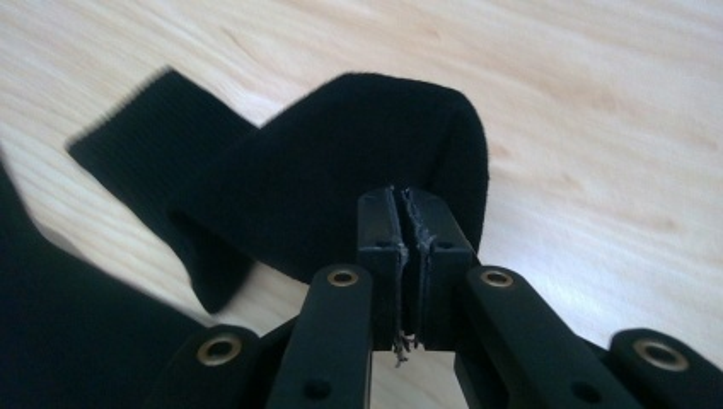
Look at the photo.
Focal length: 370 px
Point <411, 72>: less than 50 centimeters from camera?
yes
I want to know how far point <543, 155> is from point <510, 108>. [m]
0.034 meters
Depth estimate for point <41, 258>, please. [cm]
16.8 centimeters
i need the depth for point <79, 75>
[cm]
21.7 centimeters
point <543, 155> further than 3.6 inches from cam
yes
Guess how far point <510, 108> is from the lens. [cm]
20.9 centimeters
